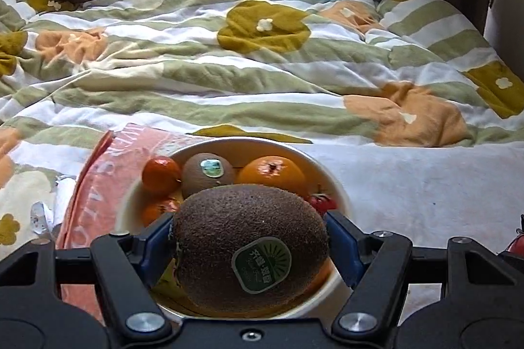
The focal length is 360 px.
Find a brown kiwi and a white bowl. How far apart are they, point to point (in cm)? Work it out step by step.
Brown kiwi: at (242, 239), depth ≈ 11.4 cm
White bowl: at (239, 152), depth ≈ 36.2 cm
Offset in the image plane ≈ 2.1 cm
Depth offset = 36.2 - 11.4 = 24.8 cm
Total distance = √(offset in the image plane² + depth offset²) = √(2.1² + 24.8²) = 24.9 cm
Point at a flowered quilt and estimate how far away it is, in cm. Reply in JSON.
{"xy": [40, 75], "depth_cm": 88.0}
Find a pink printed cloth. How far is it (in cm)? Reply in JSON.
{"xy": [118, 158], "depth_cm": 38.6}
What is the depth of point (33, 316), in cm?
5.7
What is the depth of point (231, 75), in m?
0.842
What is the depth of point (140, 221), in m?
0.300
